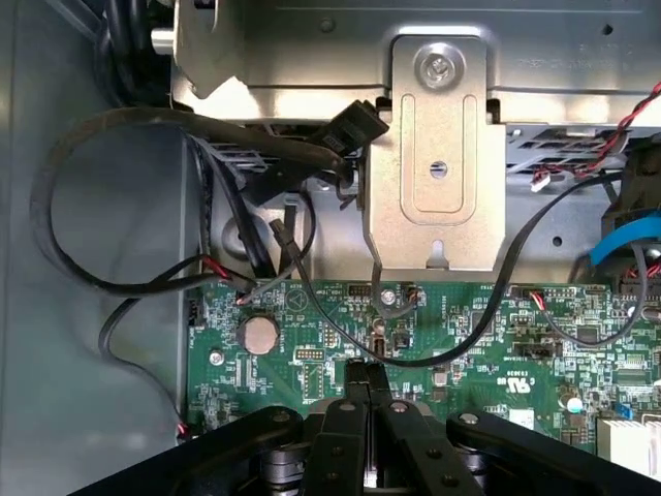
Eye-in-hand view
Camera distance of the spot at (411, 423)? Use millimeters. 98 millimeters
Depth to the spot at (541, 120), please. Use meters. 0.147 meters
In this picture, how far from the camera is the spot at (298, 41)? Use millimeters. 147 millimeters
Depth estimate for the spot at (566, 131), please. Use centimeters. 15.2 centimeters
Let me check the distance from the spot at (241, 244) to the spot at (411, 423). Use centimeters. 16.8 centimeters
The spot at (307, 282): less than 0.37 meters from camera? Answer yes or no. yes
